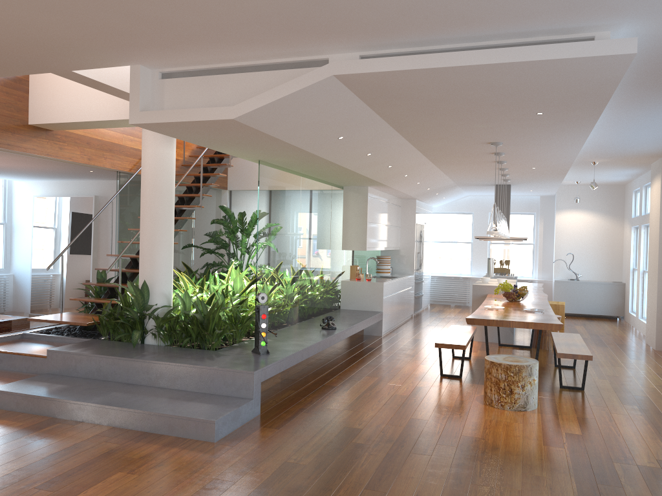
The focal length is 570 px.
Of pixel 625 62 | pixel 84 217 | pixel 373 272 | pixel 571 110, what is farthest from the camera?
pixel 373 272

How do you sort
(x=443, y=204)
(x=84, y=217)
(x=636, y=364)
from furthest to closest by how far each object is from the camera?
(x=443, y=204), (x=84, y=217), (x=636, y=364)

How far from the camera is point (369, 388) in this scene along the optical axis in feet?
18.3

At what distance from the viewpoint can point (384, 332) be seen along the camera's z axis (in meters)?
8.87

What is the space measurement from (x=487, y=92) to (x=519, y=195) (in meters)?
8.99

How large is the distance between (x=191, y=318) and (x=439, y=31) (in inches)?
136

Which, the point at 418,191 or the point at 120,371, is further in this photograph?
the point at 418,191

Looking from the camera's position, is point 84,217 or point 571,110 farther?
point 84,217

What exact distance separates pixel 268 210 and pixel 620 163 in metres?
5.63

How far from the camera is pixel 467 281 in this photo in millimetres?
13235

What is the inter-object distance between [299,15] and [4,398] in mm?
3773

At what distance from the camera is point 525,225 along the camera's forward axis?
42.5 ft

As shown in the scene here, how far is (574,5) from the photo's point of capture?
9.95 feet

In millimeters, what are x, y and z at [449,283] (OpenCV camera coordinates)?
(2764, 836, 13355)

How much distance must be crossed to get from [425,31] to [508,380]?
302cm

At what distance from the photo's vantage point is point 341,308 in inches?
349

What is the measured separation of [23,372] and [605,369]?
6.21 metres

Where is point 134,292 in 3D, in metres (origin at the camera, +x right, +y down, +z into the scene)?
(-1.88, 0.43, 5.51)

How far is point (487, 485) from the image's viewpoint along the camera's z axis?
3.39m

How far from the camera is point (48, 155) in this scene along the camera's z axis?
632 cm

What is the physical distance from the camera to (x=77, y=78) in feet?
15.4

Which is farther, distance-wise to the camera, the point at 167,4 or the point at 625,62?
the point at 625,62

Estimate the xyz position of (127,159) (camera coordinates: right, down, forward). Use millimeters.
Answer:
(-2690, -1176, 7585)
